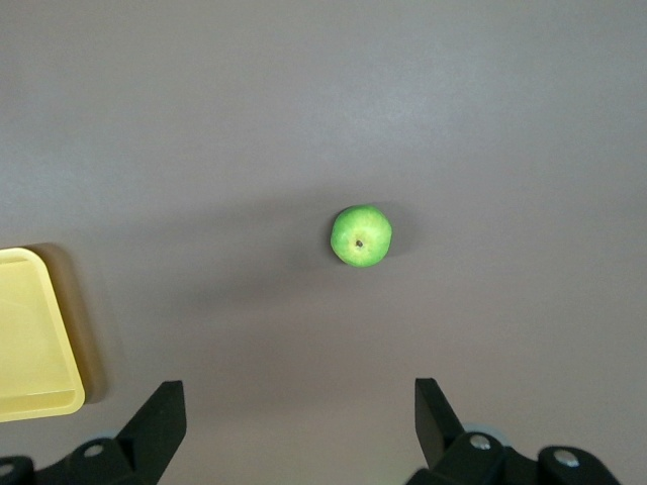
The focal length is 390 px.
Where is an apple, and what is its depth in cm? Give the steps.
Pixel: (360, 237)
Edges: (361, 205), (361, 267)
Size in the image = 267 − 205 = 62 px
Real size ≈ 7.7 cm
Distance = focal length × real size / size in the image = 390 × 7.7 / 62 = 48.4 cm
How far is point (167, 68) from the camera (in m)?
0.504
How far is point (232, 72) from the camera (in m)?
0.502
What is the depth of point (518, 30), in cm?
47.9
